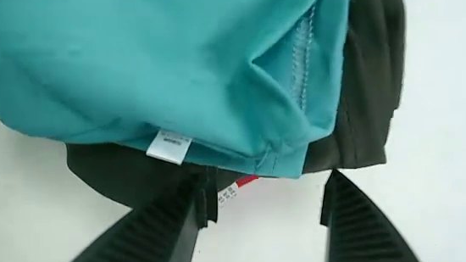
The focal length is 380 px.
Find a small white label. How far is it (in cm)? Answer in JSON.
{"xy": [169, 146], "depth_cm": 14.9}
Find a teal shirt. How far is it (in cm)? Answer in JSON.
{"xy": [104, 41], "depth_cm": 14.8}
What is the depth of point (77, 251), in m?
0.255
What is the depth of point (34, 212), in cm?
25.1
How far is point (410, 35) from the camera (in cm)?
23.9
